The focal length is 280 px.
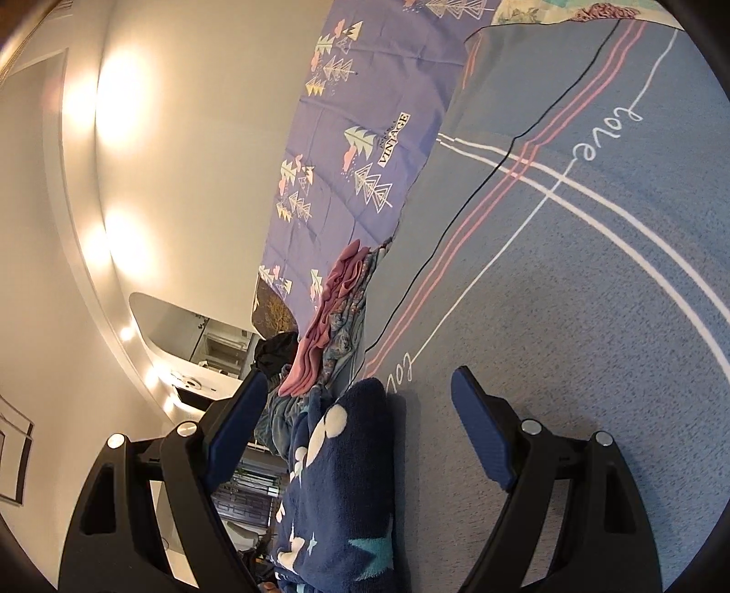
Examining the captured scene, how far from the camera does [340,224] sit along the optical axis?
2.949 ft

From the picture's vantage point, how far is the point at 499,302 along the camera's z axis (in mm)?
144

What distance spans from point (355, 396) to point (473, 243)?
0.144 m

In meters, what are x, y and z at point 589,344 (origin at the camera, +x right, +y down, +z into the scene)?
(0.090, 0.019, 0.083)

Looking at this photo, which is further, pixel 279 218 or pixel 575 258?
pixel 279 218

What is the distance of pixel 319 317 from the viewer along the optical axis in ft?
1.371

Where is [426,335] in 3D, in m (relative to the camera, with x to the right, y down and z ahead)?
(0.050, 0.029, 0.208)

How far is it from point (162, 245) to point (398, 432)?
2055mm

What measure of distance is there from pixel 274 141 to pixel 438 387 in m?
1.325

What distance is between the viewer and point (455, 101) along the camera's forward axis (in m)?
0.389

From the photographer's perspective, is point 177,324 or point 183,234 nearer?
point 183,234

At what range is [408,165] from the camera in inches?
24.46

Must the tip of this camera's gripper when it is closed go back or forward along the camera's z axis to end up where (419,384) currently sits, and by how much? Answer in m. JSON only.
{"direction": "forward", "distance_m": 0.065}

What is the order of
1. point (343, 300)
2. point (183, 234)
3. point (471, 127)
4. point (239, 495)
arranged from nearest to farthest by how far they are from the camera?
point (471, 127) → point (343, 300) → point (183, 234) → point (239, 495)

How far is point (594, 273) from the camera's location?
0.294 feet

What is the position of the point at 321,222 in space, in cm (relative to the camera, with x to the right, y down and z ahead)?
(-14.8, -27.8, 102.9)

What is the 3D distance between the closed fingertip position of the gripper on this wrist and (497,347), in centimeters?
7.1

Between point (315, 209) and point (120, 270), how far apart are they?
2.080 m

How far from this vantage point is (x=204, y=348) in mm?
3862

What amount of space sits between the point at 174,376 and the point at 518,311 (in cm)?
417.0

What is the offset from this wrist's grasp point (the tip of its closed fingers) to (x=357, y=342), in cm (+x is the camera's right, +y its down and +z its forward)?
(-0.7, 2.8, 26.2)

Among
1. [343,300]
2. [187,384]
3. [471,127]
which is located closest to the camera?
[471,127]

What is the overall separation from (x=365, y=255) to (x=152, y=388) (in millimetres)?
4252

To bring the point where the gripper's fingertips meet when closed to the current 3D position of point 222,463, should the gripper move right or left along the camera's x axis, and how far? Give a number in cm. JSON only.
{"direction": "left", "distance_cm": 4.2}

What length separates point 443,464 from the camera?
0.442 ft

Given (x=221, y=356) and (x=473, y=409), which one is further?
(x=221, y=356)

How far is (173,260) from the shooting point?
1.690 m
